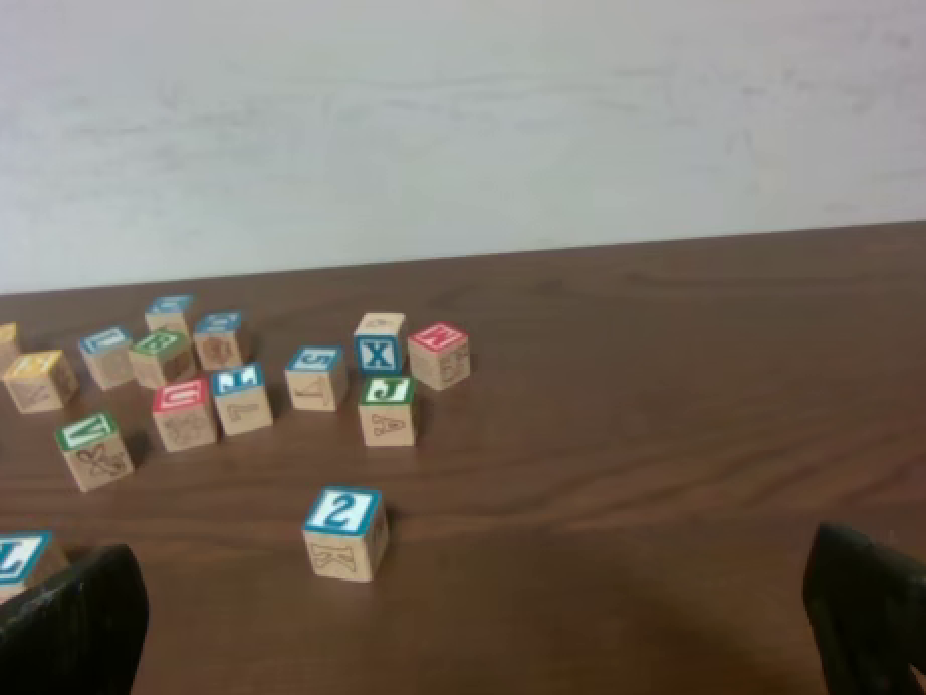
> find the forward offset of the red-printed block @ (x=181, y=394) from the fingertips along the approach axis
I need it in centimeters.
about 27.4 centimeters
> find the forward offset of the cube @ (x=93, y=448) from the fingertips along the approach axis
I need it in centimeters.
about 23.3 centimeters
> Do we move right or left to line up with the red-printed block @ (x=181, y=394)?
left
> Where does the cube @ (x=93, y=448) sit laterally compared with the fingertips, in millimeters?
205 millimeters to the left
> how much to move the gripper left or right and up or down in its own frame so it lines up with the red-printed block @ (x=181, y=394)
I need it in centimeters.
16.9 centimeters to the left, 11.2 centimeters down
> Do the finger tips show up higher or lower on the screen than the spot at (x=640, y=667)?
higher
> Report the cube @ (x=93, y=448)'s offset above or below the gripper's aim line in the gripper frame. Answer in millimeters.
124 millimeters down
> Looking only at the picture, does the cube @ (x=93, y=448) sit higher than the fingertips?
yes
